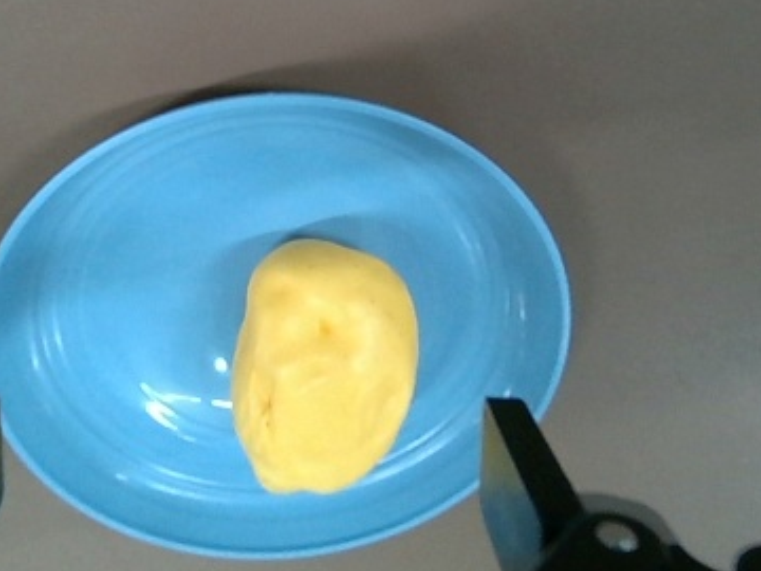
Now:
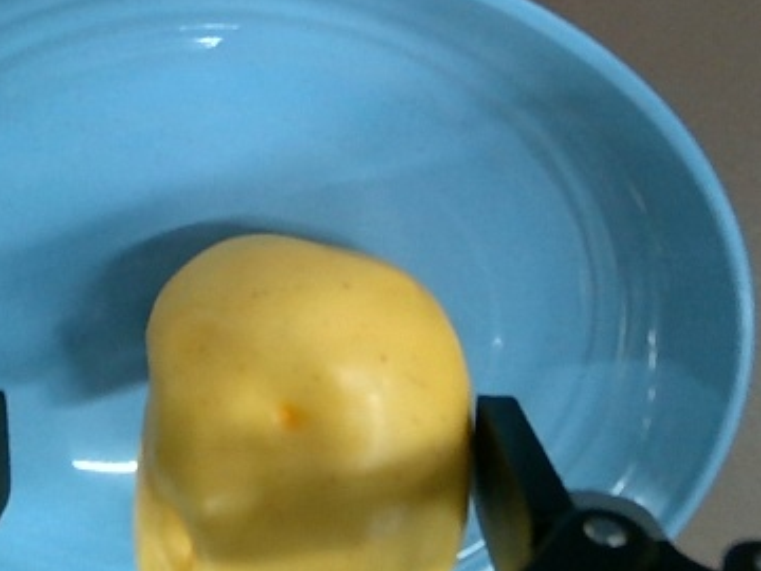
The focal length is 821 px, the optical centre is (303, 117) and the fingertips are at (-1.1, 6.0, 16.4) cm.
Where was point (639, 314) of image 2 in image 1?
[515, 293]
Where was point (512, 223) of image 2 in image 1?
[444, 237]
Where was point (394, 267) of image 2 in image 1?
[378, 257]
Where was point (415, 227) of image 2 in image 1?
[390, 237]
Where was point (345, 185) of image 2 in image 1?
[353, 214]
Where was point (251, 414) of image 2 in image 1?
[304, 328]
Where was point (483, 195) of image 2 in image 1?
[427, 222]
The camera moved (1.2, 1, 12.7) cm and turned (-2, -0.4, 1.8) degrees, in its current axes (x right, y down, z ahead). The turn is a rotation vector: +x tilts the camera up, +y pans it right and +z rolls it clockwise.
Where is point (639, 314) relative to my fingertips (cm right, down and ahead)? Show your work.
In image 1: (515, 293)
Lens distortion: small
Without the rotation = (515, 293) rotated by (2, 0.4, -1.8) degrees = (525, 257)
Shift in x = 525 - 639 = -114 px
Pixels from centre = 525 - 303 = 222 px
Depth = (focal length * move right - pixels from centre * move ahead) / shift = (821 * 1.2 - 222 * 12.7) / (-114) = (985.2 - 2819.4) / (-114) = -1834.2 / (-114) = 16.1 cm
Right of the camera = (x - centre x) * depth / focal length = (639 - 303) * 16.1 / 821 = 6.6 cm
Down from the camera = (y - centre y) * depth / focal length = (314 - 117) * 16.1 / 821 = 3.9 cm
From the fingertips = (right, down, depth) - fingertips = (6.6, 3.9, 16.1) - (-1.1, 6.0, 16.4) = (7.7, -2.1, -0.3) cm
Would the fingertips close on that exact spot? no
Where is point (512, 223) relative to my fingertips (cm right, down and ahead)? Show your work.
In image 1: (444, 237)
Lens distortion: small
Without the rotation = (444, 237) rotated by (2, 0.4, -1.8) degrees = (453, 203)
Shift in x = 453 - 512 = -59 px
Pixels from centre = 453 - 303 = 150 px
Depth = (focal length * move right - pixels from centre * move ahead) / shift = (821 * 1.2 - 150 * 12.7) / (-59) = (985.2 - 1905) / (-59) = -919.8 / (-59) = 15.6 cm
Right of the camera = (x - centre x) * depth / focal length = (512 - 303) * 15.6 / 821 = 4.0 cm
Down from the camera = (y - centre y) * depth / focal length = (223 - 117) * 15.6 / 821 = 2.0 cm
From the fingertips = (right, down, depth) - fingertips = (4.0, 2.0, 15.6) - (-1.1, 6.0, 16.4) = (5.1, -4.0, -0.8) cm
Would the fingertips close on that exact spot? no
